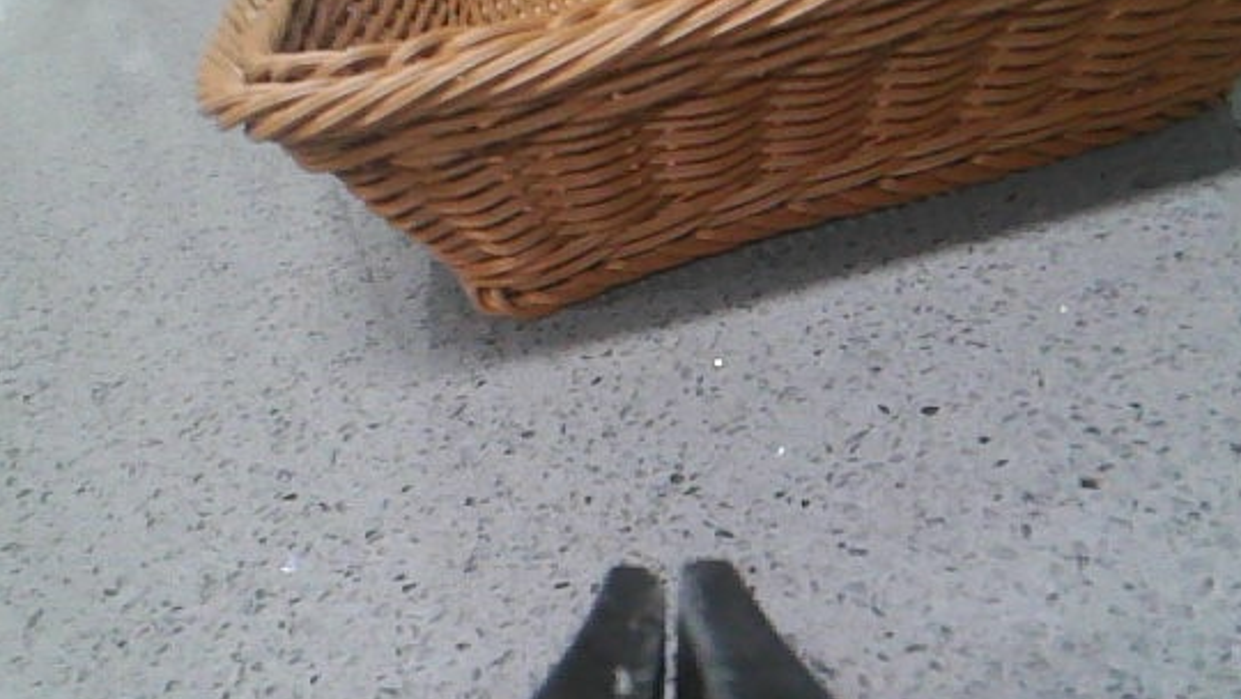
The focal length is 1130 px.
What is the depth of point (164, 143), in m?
0.38
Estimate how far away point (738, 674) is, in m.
0.09
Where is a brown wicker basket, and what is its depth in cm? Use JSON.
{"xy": [775, 58], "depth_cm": 19.2}
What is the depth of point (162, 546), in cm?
20.8
